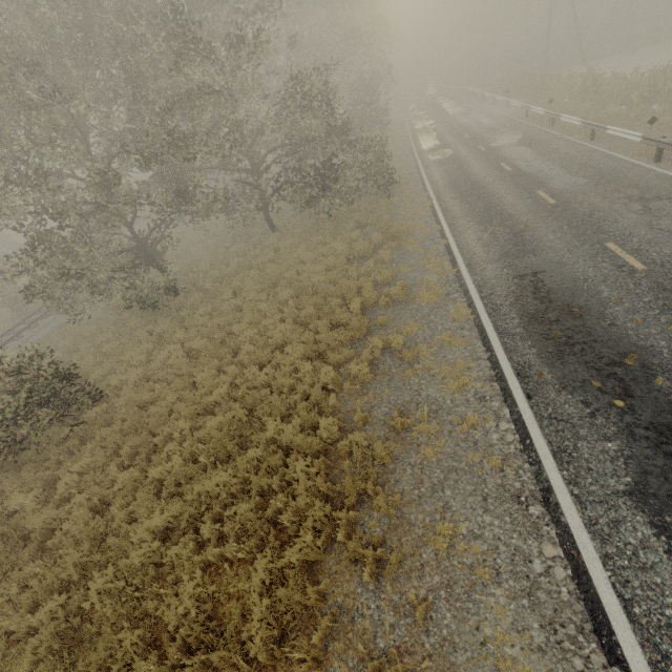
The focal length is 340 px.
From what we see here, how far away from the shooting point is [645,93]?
1593cm

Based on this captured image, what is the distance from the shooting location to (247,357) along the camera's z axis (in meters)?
10.1

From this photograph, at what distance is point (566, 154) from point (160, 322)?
64.1 ft

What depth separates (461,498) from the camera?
541 cm

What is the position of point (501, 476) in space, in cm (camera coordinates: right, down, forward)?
(270, 228, 548)

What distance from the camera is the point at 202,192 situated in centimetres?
1530

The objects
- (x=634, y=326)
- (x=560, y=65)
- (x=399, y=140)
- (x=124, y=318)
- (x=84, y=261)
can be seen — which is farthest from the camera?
(x=560, y=65)

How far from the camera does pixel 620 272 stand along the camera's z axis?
8.02 m

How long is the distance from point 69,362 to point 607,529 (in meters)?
18.4

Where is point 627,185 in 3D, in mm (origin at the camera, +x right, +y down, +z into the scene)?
(9864, -5101, 11375)

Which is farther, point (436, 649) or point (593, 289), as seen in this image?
point (593, 289)

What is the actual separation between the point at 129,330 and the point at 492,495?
50.8 ft

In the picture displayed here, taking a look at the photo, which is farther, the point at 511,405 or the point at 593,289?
the point at 593,289

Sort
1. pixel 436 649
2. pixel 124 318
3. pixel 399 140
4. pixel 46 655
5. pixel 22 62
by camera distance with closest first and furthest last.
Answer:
1. pixel 436 649
2. pixel 46 655
3. pixel 22 62
4. pixel 124 318
5. pixel 399 140

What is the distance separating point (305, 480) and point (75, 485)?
246 inches

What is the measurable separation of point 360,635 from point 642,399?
5.64m

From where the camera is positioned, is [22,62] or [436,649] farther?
[22,62]

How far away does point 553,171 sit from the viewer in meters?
14.1

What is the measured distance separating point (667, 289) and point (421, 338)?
5.20 m

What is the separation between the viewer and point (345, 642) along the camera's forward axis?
4.46 metres

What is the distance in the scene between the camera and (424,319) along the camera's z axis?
9.34 m

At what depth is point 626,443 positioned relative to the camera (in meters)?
5.09

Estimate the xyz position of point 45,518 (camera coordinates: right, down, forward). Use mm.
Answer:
(-6575, 4126, 7609)
